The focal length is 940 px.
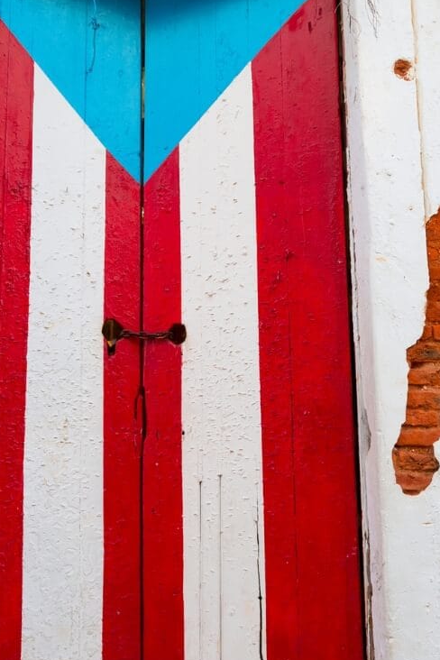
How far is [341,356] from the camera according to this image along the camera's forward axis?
3.28m

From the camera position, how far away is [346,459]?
324 centimetres

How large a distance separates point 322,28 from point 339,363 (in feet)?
4.01

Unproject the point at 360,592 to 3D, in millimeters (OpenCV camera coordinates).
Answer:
(452, 853, 3172)

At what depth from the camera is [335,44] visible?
3430mm

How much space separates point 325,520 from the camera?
3206mm

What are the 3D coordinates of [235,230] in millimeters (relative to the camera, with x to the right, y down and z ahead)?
(55, -356, 3349)

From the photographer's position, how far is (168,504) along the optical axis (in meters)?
3.23

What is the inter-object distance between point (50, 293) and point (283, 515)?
1094 millimetres

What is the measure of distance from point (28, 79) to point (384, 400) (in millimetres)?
1674

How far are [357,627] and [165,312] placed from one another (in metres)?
1.22

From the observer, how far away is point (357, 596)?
3.17m

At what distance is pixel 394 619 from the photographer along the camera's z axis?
2.96m

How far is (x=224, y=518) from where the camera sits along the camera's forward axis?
3216 mm

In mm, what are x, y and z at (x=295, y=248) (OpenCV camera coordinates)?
(262, -289, 3331)

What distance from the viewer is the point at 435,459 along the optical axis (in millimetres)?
3047

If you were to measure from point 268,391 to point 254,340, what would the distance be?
183 mm

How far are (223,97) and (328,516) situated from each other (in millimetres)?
1516
